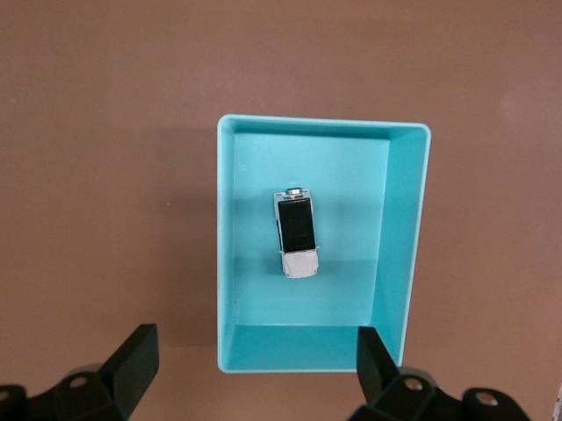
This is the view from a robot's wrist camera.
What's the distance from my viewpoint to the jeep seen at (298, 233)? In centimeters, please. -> 45.2 cm.
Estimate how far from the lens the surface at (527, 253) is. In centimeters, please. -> 53.2 cm.
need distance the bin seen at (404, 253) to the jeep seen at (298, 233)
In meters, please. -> 0.139 m.
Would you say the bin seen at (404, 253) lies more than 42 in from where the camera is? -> No.
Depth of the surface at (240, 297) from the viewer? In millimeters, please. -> 521 mm.
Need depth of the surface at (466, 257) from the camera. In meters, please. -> 0.527 m.
